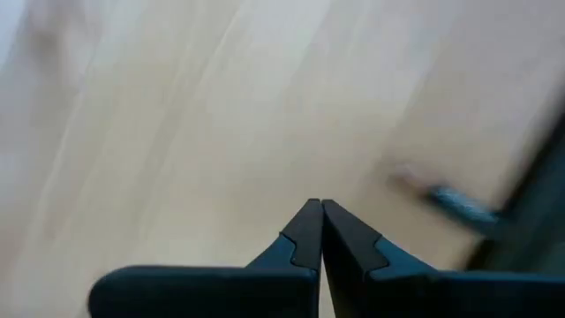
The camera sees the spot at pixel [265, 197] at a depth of 13 centimetres.
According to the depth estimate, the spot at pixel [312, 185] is 13 centimetres from the camera.
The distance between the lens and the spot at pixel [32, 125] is 15 centimetres.
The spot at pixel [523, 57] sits 11 centimetres from the camera.
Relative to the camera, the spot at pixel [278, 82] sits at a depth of 13 centimetres.
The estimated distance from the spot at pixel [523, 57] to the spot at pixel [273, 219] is 12 centimetres.
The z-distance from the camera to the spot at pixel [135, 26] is 13 centimetres.
